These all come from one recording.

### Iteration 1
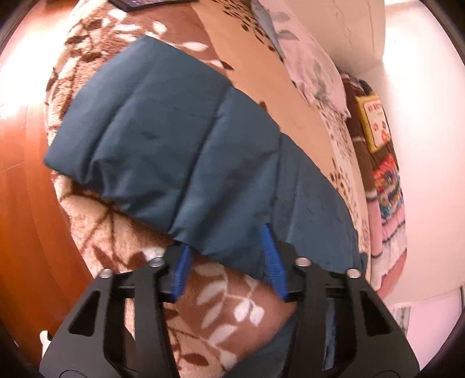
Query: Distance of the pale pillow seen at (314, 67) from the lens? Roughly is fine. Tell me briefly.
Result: 32 cm, roughly.
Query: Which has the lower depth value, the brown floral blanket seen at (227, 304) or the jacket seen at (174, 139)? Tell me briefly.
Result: I'd say the jacket.
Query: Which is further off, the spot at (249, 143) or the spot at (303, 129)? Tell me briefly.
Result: It would be the spot at (303, 129).
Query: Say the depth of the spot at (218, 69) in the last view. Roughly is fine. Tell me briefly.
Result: Around 15 cm.

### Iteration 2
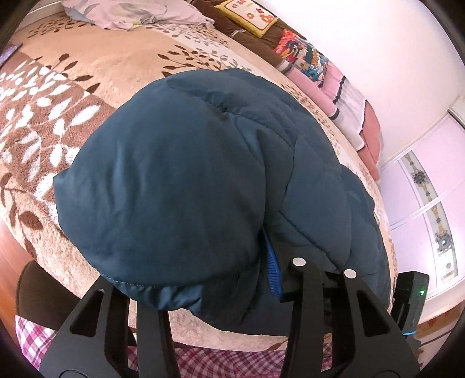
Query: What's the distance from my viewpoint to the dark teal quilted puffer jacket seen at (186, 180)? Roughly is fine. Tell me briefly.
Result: 8 cm from the camera.
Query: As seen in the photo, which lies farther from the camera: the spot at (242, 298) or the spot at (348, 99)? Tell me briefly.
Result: I think the spot at (348, 99).
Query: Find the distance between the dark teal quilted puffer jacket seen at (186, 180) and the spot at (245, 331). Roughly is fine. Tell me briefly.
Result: Estimated: 12 cm.
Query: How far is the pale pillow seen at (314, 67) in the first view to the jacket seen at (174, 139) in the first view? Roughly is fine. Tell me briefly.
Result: About 42 cm.
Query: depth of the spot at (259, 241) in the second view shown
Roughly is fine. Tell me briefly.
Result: Somewhere near 11 cm.

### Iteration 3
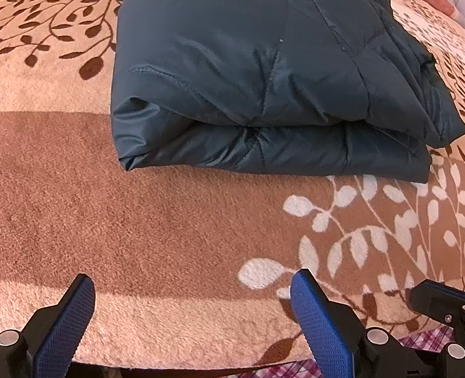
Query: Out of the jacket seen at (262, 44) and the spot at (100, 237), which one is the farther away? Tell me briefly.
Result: The spot at (100, 237) is the more distant one.
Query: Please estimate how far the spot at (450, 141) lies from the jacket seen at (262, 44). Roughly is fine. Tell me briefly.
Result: Close to 18 cm.
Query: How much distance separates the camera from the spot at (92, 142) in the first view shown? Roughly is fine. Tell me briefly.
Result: About 6 cm.
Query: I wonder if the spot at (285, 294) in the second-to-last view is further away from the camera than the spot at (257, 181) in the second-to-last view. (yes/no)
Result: no
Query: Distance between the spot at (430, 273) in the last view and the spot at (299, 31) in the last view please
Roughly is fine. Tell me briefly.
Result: About 22 cm, straight-line.
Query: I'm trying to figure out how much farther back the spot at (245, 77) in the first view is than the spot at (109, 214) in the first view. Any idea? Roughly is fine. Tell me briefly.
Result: Around 10 cm, I think.
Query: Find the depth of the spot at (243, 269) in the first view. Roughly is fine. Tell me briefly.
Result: Close to 11 cm.
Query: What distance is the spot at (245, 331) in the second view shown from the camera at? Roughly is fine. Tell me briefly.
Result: It's about 10 cm away.
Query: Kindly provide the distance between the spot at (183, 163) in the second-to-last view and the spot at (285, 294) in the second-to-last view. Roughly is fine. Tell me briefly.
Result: approx 8 cm
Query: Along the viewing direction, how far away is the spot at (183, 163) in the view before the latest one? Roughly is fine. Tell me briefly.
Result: Roughly 8 cm.
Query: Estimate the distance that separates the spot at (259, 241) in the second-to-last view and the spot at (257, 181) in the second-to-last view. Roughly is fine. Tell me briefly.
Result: Around 4 cm.
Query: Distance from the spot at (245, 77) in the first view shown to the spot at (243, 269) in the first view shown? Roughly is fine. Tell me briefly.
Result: About 20 cm, straight-line.
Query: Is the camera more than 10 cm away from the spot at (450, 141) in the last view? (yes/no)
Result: yes
